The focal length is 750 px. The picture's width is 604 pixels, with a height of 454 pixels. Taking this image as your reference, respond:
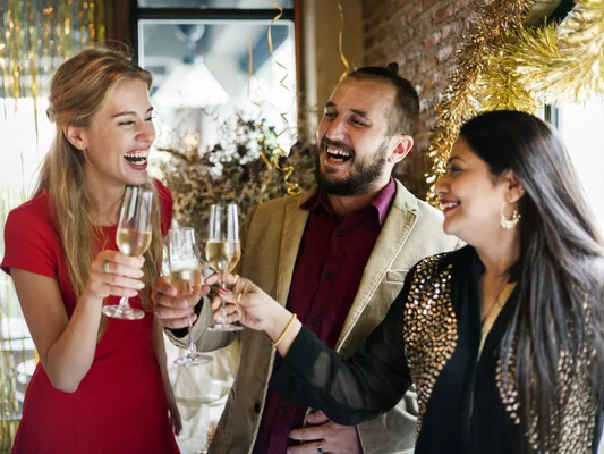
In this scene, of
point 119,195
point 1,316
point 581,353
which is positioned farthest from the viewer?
point 1,316

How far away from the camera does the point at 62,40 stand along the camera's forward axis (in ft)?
15.3

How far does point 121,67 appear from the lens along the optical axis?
81.2 inches

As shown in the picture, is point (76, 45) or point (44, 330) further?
point (76, 45)

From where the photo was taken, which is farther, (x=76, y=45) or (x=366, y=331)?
(x=76, y=45)

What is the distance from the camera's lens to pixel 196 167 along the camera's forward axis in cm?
344

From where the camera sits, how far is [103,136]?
2.02m

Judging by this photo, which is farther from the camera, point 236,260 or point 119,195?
point 119,195

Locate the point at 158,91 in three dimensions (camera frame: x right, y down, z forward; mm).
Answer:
(-899, -846, 4662)

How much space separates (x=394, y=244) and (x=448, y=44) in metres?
1.53

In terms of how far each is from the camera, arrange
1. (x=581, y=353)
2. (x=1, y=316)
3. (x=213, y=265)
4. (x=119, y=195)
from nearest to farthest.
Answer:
1. (x=581, y=353)
2. (x=213, y=265)
3. (x=119, y=195)
4. (x=1, y=316)

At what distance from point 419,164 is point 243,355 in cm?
173

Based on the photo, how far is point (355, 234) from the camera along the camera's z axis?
2098 millimetres

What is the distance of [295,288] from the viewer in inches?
80.9

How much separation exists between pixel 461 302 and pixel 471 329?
7cm

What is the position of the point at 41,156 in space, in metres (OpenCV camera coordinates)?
(-1.64, -0.45, 4.68)

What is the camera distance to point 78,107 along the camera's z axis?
2.01 meters

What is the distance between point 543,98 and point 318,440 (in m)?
1.09

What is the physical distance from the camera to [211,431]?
322 centimetres

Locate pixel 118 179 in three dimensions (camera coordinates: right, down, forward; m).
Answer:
(-0.51, -0.13, 2.06)

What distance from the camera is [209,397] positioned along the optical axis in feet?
10.6

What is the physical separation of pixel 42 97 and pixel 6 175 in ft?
1.75

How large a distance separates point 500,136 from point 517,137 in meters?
0.04
